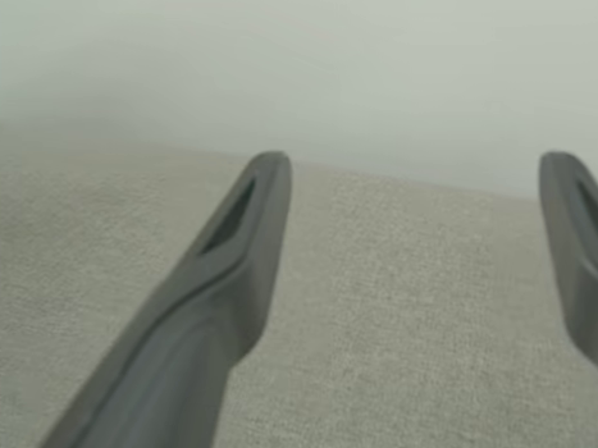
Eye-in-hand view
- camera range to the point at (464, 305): 0.349 m
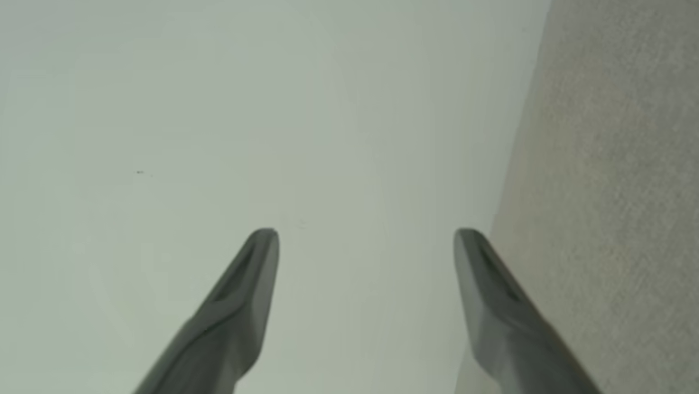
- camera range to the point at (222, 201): 0.708 m
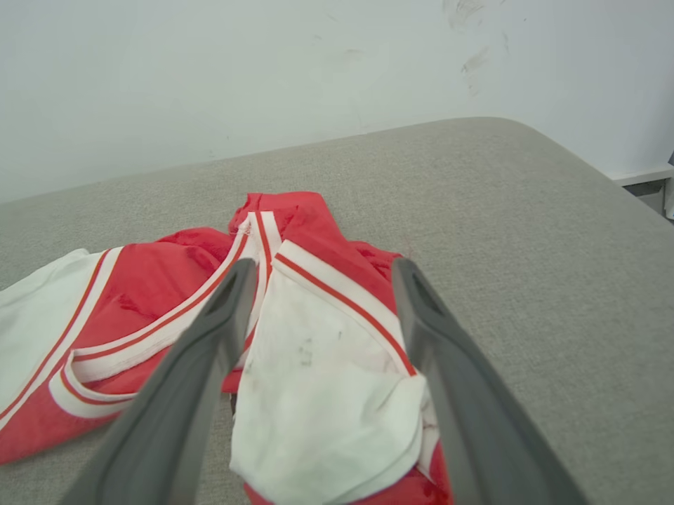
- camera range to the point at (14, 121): 0.514 m
